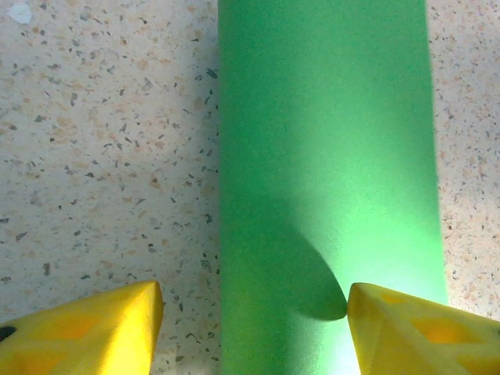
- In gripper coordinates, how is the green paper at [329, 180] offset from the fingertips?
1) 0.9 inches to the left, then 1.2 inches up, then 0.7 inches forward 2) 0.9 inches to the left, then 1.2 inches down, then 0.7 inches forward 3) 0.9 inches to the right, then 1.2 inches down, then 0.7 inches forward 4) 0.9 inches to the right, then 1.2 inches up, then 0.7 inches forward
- 4
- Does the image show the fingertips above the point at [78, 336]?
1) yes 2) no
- 1
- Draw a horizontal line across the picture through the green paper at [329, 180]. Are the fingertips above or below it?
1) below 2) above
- 1
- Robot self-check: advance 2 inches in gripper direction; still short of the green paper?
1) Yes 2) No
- 2
